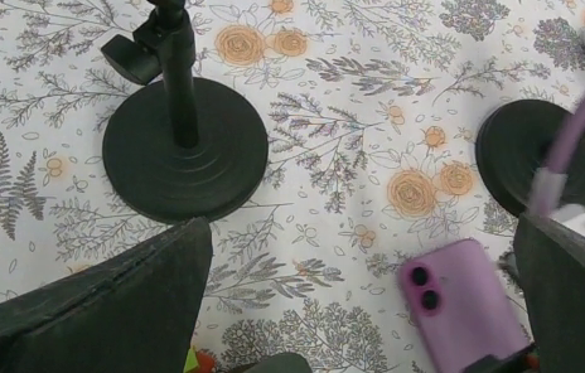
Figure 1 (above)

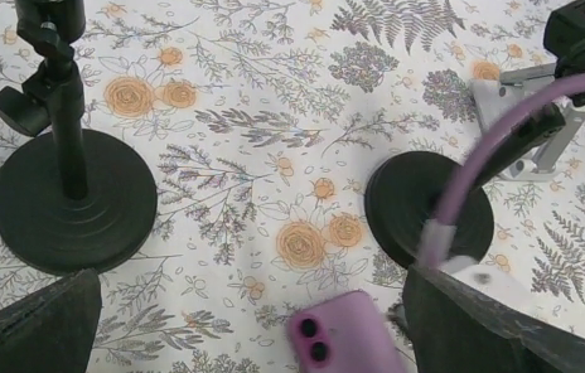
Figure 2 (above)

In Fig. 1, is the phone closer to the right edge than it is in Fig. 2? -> yes
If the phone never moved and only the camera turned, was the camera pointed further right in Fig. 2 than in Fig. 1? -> yes
